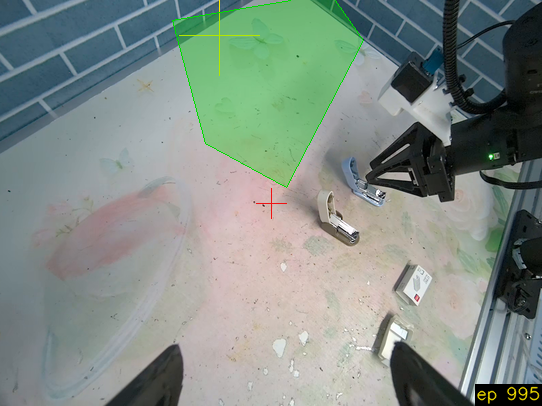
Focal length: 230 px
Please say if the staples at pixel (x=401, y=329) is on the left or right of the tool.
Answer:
right
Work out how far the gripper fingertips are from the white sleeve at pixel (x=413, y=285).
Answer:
33.1 cm
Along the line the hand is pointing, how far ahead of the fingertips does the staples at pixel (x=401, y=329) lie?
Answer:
17.6 cm
